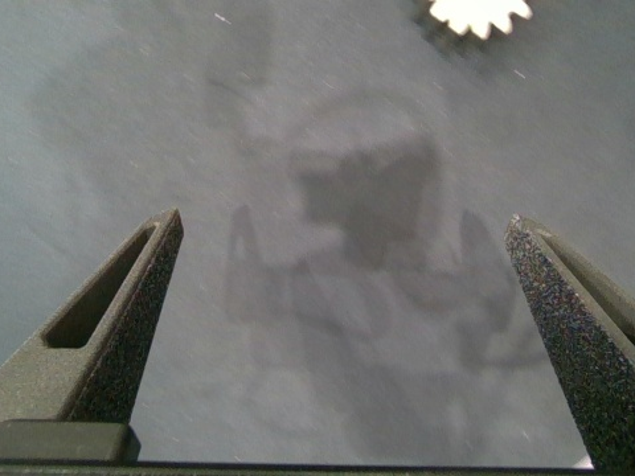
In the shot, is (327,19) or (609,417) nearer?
(609,417)

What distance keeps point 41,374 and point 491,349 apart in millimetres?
184

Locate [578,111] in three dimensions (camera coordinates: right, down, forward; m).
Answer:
(0.111, -0.054, 0.183)

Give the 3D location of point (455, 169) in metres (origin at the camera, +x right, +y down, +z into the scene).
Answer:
(0.060, -0.030, 0.189)

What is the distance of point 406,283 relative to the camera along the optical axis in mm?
197

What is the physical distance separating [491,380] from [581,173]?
0.332ft

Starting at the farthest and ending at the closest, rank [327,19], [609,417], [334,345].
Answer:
[334,345], [327,19], [609,417]

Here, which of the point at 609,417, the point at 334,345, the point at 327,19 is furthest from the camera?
the point at 334,345

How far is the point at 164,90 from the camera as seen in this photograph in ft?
0.619

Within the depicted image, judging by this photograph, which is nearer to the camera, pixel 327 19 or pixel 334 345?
pixel 327 19

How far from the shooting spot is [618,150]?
185 mm

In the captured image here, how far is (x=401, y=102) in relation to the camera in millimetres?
185

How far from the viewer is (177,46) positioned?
0.608ft

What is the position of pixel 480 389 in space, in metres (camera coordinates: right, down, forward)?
(0.077, 0.072, 0.203)

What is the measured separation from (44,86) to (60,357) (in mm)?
168

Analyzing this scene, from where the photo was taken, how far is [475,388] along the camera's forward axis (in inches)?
8.01

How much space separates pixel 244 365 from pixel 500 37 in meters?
0.186

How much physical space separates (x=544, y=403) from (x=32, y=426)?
0.695ft

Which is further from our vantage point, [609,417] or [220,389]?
[220,389]

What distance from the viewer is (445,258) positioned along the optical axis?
7.67 inches

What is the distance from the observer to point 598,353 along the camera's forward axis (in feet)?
0.276

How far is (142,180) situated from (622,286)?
222 millimetres

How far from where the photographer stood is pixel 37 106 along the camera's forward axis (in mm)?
192
